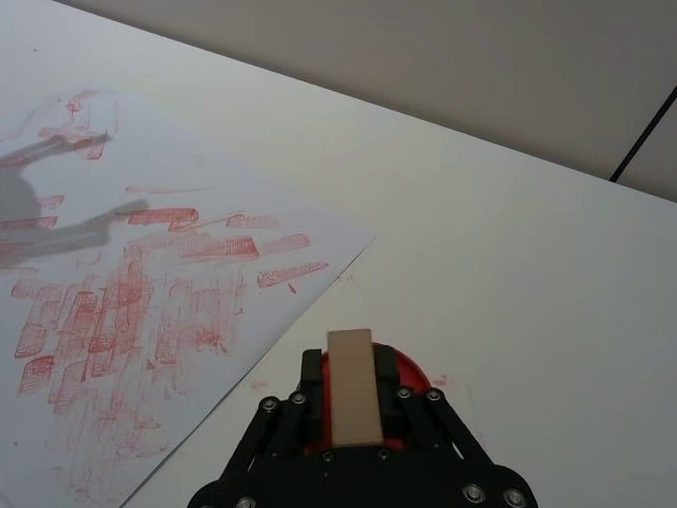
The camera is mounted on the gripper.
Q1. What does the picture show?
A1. A black gripper holds a light tan block with something round and red beneath it, over a white surface where a sheet of paper is covered in red marks.

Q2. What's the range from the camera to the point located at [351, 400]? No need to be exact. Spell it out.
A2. Fourteen centimetres

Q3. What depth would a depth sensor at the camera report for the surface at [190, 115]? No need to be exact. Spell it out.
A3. Thirty-three centimetres

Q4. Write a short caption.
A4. A gripper holding a tan block beside a paper with red smudges.

